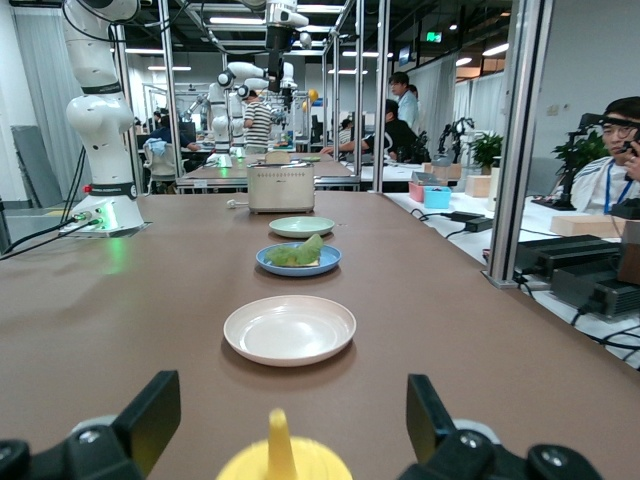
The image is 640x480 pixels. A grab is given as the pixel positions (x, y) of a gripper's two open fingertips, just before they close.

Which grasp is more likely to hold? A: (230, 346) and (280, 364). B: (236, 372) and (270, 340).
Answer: B

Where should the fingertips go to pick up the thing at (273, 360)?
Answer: [[236, 365], [275, 345]]

